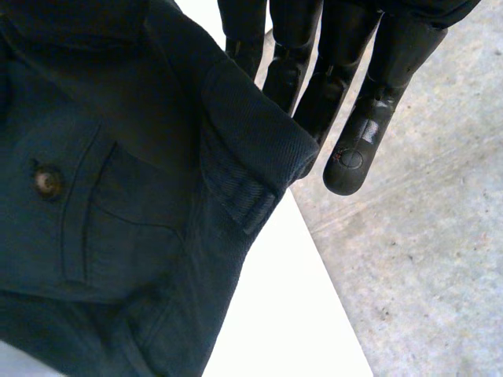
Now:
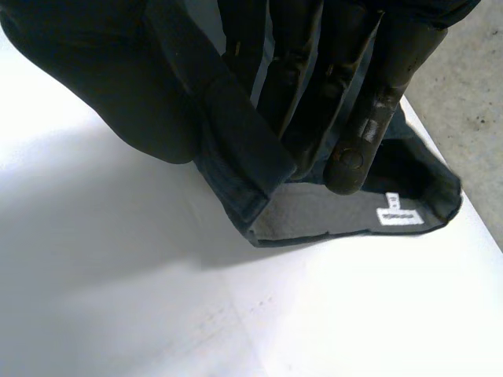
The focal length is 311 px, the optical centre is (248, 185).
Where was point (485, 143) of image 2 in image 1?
[389, 333]
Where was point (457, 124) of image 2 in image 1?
[368, 311]
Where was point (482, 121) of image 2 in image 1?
[387, 313]
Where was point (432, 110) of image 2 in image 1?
[349, 293]
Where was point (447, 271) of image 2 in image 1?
out of view
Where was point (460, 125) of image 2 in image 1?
[370, 312]
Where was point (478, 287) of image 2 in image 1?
out of view
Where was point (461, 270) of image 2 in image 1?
out of view
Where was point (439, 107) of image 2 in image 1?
[354, 292]
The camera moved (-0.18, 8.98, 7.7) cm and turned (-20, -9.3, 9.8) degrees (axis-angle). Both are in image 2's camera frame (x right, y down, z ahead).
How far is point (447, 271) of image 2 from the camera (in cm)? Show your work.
Match in image 1: out of view, so can't triangulate
Depth by eye ≈ 42.5 cm
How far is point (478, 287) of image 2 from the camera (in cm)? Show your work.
Match in image 1: out of view, so can't triangulate
Depth by eye ≈ 44.2 cm
